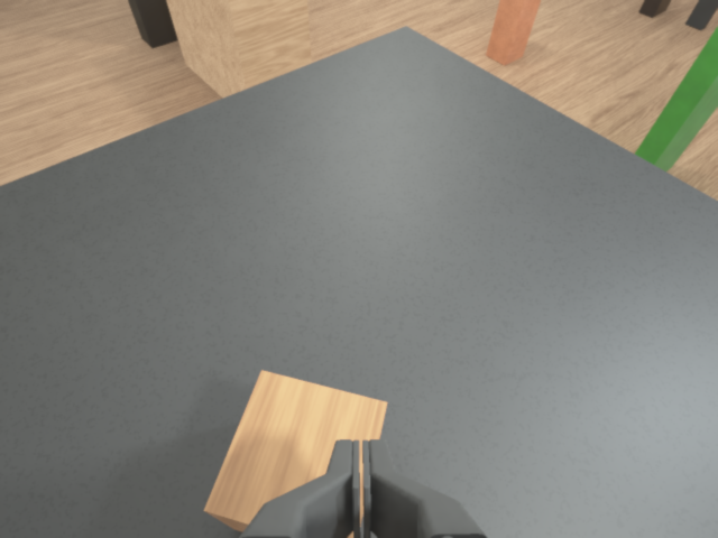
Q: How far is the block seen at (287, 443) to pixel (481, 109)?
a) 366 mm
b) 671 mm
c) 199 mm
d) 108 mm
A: a
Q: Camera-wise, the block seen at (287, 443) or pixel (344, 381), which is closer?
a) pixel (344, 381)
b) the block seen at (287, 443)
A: b
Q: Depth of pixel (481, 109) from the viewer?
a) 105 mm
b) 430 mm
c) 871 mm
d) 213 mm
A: b
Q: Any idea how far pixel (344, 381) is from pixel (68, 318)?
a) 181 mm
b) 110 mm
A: a
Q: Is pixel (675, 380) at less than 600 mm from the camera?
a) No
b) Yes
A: b
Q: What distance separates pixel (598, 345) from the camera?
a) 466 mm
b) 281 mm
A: b
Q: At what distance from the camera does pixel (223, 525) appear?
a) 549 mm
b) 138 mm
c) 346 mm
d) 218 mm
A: d
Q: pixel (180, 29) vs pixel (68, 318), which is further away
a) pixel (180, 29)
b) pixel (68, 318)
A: a
